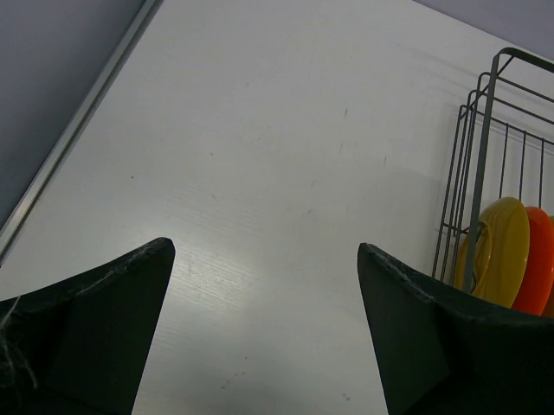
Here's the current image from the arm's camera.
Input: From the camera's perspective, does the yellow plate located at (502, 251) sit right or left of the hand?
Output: Right.
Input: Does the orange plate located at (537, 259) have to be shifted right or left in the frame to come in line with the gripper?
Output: Left.
